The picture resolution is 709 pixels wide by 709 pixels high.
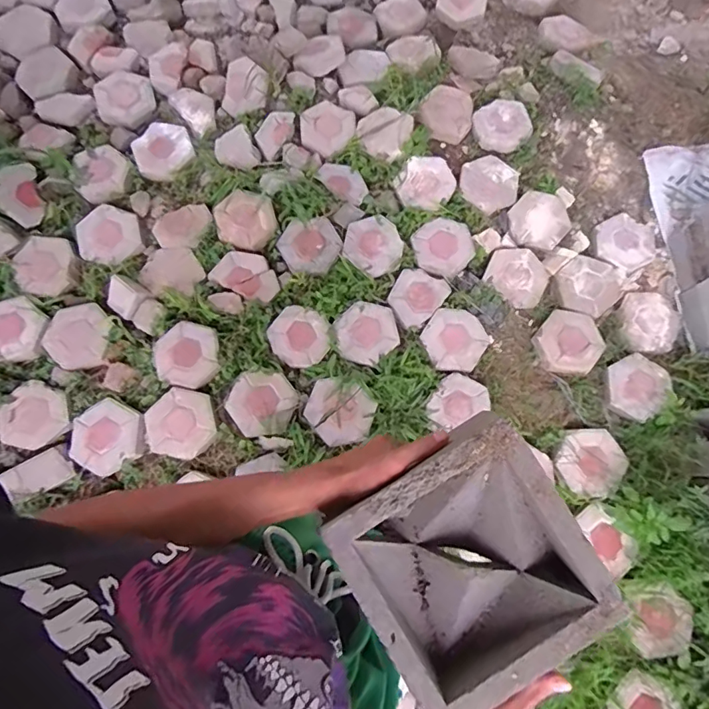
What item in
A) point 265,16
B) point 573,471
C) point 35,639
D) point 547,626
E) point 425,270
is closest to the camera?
point 35,639

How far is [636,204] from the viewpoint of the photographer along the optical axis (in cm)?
168.4

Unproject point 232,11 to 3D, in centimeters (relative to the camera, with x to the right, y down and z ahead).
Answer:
(-46.7, -132.0, 183.7)

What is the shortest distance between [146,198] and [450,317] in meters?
1.109

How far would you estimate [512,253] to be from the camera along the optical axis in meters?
1.609

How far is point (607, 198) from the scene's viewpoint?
168.8 centimetres

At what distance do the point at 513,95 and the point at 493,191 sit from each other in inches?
15.57

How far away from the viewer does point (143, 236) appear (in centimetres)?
163.6

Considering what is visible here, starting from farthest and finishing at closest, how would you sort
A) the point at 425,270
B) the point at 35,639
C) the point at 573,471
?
the point at 425,270 > the point at 573,471 > the point at 35,639

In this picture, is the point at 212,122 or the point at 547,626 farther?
the point at 212,122

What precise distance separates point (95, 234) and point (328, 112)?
891mm

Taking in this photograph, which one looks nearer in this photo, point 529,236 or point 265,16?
point 529,236

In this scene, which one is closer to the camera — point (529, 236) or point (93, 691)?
point (93, 691)

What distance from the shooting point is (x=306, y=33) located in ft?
5.991

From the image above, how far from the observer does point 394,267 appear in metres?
1.613

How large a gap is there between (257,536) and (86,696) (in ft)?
0.956

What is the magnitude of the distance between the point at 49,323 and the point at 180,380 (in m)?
0.449

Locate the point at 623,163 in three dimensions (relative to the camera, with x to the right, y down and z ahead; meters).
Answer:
(0.975, -0.694, 1.714)

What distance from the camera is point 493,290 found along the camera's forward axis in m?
1.613

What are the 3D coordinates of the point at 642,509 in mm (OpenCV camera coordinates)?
(751, 402, 1273)

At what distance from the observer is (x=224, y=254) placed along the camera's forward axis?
160.9 cm

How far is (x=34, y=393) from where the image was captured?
4.894 ft

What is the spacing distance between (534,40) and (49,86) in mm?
1821
